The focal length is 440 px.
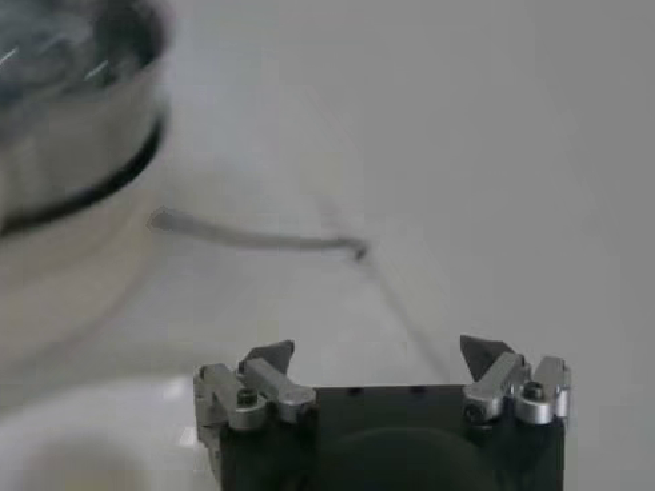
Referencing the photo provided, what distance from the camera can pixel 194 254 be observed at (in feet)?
1.433

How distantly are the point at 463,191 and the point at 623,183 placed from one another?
158mm

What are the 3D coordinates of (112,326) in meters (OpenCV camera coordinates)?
(-0.171, 0.065, 0.371)

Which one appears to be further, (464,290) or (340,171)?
(340,171)

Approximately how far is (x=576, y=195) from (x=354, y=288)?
0.810 feet

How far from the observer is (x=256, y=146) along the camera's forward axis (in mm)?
558

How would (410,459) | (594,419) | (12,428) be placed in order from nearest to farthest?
1. (410,459)
2. (12,428)
3. (594,419)

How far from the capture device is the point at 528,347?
1.318ft

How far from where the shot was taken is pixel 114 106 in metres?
0.269

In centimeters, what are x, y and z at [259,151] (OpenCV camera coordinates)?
(-8.2, -11.5, 55.5)

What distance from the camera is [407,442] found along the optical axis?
0.415 ft

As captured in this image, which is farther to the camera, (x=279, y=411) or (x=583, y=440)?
(x=583, y=440)

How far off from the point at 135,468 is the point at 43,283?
16.8cm

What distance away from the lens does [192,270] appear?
1.397 ft

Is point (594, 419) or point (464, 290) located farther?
point (464, 290)

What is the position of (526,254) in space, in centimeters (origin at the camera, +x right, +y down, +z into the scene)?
(20.1, 0.9, 43.0)

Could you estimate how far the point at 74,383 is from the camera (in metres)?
0.331

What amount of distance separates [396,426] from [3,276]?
1.173 ft

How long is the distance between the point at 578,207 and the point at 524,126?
104 millimetres

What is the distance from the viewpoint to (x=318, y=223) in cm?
51.1

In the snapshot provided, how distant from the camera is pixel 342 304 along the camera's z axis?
0.451 meters

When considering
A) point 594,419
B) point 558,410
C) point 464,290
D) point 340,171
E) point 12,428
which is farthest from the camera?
point 340,171

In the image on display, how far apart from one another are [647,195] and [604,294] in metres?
0.112
